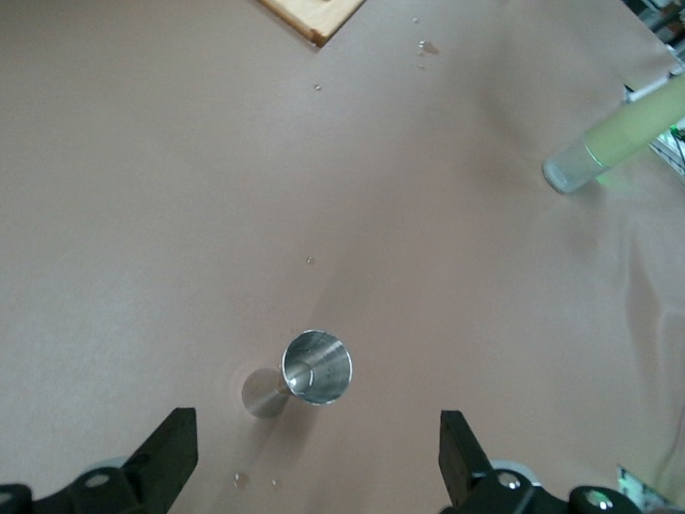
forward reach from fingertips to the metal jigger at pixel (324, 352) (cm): 12
